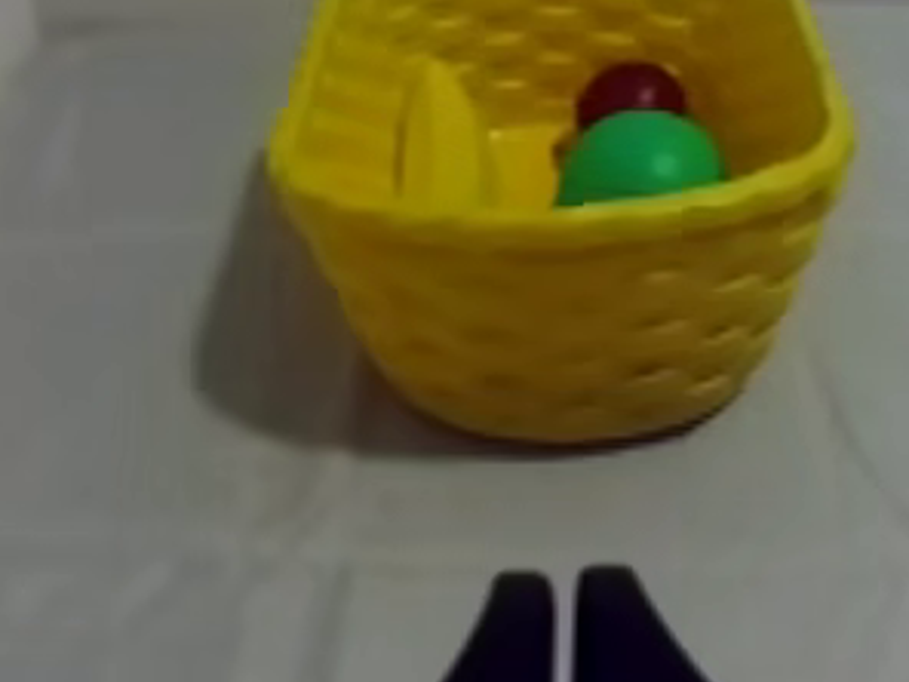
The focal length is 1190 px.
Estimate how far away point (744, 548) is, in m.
0.369
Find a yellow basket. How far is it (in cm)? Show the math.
Pixel: (566, 327)
Edges: (274, 176), (842, 176)
Apparent span = 842 - 274 = 568 px
Actual span ≈ 17.1 cm
Depth = focal length · actual span / apparent span = 1190 · 17.1 / 568 = 35.8 cm
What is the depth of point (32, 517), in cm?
39.0
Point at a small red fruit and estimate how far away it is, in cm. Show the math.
Pixel: (637, 78)
Edges: (580, 98), (680, 85)
Apparent span = √((680 - 580)² + (98 - 85)²) = 101 px
Actual span ≈ 4.5 cm
Depth = focal length · actual span / apparent span = 1190 · 4.5 / 101 = 53.0 cm
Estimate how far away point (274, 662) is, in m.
0.342
